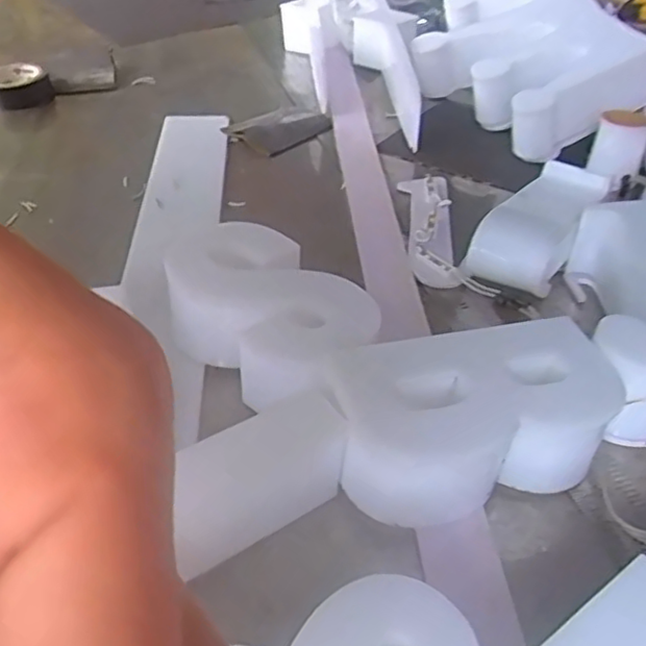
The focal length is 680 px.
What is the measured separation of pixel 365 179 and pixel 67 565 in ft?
1.43

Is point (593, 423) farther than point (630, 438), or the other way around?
point (630, 438)

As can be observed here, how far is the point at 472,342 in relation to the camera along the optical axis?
279mm

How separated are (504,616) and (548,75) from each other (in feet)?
1.34

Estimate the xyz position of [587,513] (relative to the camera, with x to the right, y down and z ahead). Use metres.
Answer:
(0.104, 0.075, 0.267)

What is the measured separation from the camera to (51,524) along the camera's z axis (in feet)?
0.21

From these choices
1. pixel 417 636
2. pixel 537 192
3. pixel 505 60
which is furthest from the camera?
pixel 505 60

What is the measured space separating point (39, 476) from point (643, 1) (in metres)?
0.94

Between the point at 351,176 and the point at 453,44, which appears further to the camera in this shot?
the point at 453,44

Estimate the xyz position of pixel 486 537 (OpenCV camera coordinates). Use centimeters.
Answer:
(6.2, 8.1, 25.7)

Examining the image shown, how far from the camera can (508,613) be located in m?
0.24

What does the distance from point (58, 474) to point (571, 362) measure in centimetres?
24.3

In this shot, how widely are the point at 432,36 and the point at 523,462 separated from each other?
0.47 metres

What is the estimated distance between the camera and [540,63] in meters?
0.52

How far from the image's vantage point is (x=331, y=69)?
65.2 cm

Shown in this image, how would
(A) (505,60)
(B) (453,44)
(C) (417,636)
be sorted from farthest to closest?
(B) (453,44)
(A) (505,60)
(C) (417,636)

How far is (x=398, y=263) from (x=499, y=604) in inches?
8.31

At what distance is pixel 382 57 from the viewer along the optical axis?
24.32 inches

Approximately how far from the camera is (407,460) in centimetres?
23.5

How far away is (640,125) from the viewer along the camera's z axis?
18.08 inches

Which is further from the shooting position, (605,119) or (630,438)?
(605,119)

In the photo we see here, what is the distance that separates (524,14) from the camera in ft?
1.97

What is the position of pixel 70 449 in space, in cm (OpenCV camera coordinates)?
(-2.4, 1.2, 6.5)
